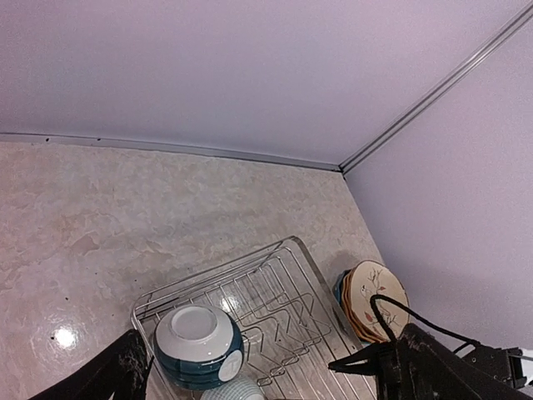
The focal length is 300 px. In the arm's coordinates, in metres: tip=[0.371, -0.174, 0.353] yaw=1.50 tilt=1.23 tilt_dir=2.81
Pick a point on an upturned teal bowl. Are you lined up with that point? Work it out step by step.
Upturned teal bowl: pixel (198, 346)
Going straight down, the gripper lands at: (119, 375)
Gap right in the picture ≈ 0.061 m
Gap up in the picture ≈ 0.040 m
Picture right, in the arm's axes = (cos(yaw), sin(yaw)) = (cos(1.50), sin(1.50)) = (0.071, 0.997)
Picture up, in the arm's axes = (-sin(yaw), cos(yaw)) = (-0.997, 0.071)
Move = gap right × picture right + gap up × picture up = 0.061 × (0.071, 0.997) + 0.040 × (-0.997, 0.071) = (-0.036, 0.064) m
Goal = tip + move = (0.371, -0.174) + (-0.036, 0.064) = (0.335, -0.110) m
Distance to move = √((-0.036)² + 0.064²) = 0.073 m
Lined up (within 0.02 m)? 0.073 ≥ 0.02, so no
